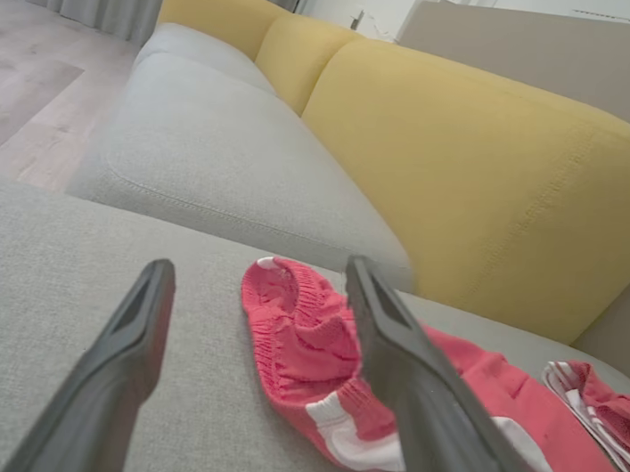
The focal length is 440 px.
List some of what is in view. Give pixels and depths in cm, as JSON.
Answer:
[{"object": "garment", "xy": [257, 272], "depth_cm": 34.7}]

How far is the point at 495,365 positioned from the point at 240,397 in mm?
193

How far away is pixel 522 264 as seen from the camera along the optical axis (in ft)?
2.339

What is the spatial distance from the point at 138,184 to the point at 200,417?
1.284 feet

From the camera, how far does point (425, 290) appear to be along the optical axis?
2.609 feet

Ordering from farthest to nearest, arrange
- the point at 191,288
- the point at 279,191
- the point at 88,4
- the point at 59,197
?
1. the point at 88,4
2. the point at 279,191
3. the point at 59,197
4. the point at 191,288

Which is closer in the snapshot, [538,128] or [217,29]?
[538,128]

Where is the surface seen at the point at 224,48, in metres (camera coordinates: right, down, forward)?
(-0.465, -0.967, 2.193)

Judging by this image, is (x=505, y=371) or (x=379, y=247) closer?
(x=505, y=371)

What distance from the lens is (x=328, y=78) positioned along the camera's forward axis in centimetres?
151.6

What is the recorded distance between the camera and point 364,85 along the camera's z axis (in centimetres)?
125.5

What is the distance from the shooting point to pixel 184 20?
2.519 meters

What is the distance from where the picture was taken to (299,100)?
5.561ft

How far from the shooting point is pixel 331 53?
1613 mm

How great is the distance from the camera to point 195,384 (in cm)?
24.9

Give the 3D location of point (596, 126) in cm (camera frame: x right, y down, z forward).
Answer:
(40.7, -15.9, 67.9)

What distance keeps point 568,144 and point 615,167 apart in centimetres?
7.0

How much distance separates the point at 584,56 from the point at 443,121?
0.425 metres
